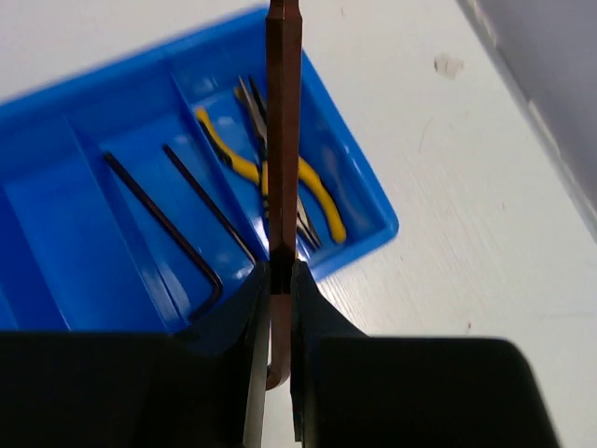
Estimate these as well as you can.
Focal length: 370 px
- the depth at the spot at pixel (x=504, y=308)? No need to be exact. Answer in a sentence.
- Relative to the camera, the spot at pixel (x=504, y=308) sits at a depth of 34 cm.
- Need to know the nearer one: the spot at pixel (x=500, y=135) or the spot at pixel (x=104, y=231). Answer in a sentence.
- When the spot at pixel (x=500, y=135) and the spot at pixel (x=104, y=231) are compared by distance to the camera, the closer is the spot at pixel (x=104, y=231).
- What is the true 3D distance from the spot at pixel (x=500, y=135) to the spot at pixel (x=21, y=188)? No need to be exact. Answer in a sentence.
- The distance of the spot at pixel (x=500, y=135) from the spot at pixel (x=21, y=188) is about 45 cm.
